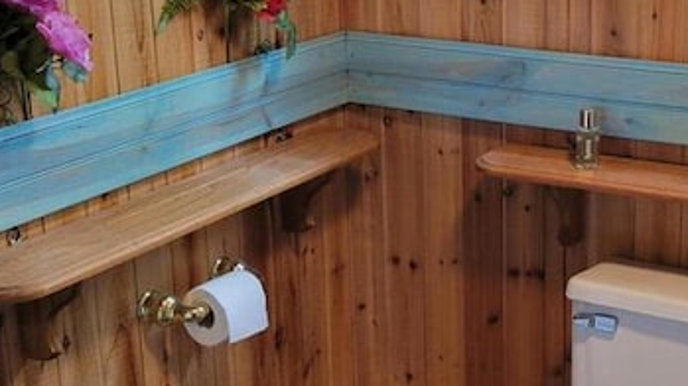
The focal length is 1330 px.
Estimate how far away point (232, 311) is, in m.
2.25
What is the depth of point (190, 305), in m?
2.24
